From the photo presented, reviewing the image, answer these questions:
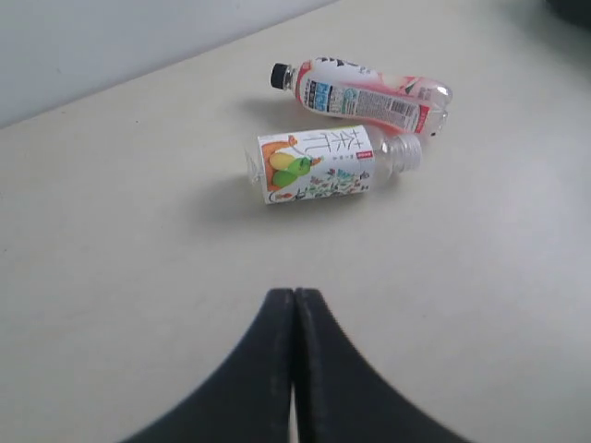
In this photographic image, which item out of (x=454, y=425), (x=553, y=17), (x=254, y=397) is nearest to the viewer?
(x=254, y=397)

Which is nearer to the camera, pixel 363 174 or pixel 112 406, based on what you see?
pixel 112 406

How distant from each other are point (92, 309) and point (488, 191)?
1.374 ft

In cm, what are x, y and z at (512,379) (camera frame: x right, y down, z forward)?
(18.2, 14.9, 38.3)

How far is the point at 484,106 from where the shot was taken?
58.6 cm

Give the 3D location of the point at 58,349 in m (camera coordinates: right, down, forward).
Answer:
(-0.199, 0.125, 0.388)

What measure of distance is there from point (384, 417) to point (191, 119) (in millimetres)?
532

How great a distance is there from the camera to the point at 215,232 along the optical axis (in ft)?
1.518

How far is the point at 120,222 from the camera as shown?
18.38 inches

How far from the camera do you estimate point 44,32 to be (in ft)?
1.583

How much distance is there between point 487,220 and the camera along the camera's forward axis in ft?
1.573

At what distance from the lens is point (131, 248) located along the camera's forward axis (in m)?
0.448

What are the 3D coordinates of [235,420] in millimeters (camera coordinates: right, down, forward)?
(-8, 30, 63)

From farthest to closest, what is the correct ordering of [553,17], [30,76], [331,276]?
[553,17]
[30,76]
[331,276]

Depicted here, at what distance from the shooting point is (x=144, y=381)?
374 millimetres

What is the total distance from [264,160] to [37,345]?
25.4cm

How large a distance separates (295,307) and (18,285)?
1.350ft

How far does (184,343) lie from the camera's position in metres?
0.393

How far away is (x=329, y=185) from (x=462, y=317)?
0.572 feet

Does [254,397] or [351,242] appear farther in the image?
[351,242]

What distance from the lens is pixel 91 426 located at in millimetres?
353

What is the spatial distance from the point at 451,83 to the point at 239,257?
0.378 meters

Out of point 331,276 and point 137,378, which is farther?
point 331,276
